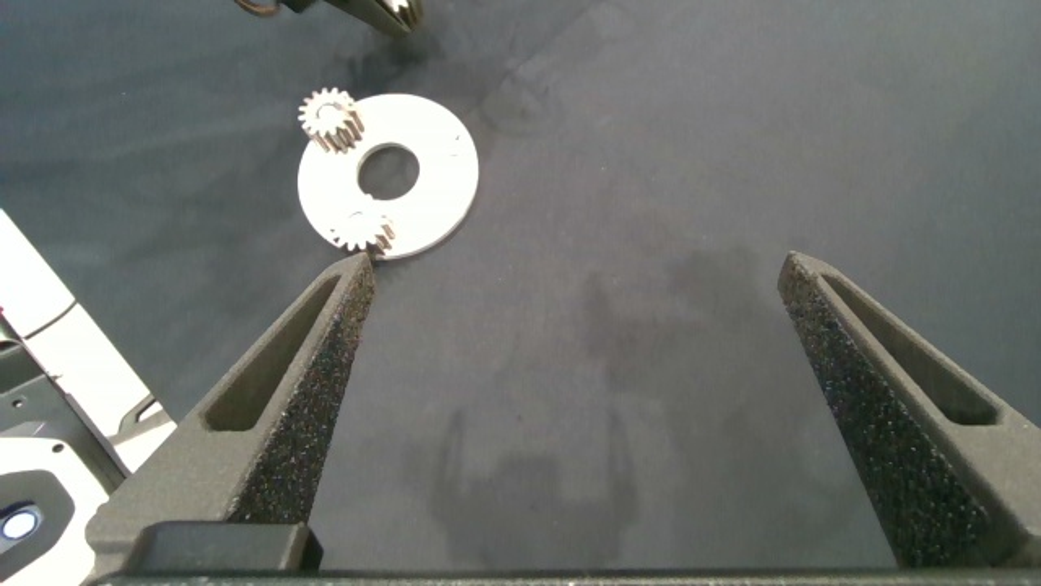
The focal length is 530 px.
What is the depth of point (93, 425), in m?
0.418
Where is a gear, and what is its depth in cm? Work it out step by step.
Position in the image: (331, 121)
Opposite edges: (319, 91), (342, 150)
Apparent size = sqrt((342 - 319)**2 + (150 - 91)**2) = 63 px
True size ~ 4.6 cm
Distance from the camera = focal length * true size / apparent size = 530 * 4.6 / 63 = 38.7 cm
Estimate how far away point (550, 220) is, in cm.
39.8
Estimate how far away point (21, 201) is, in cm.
41.6
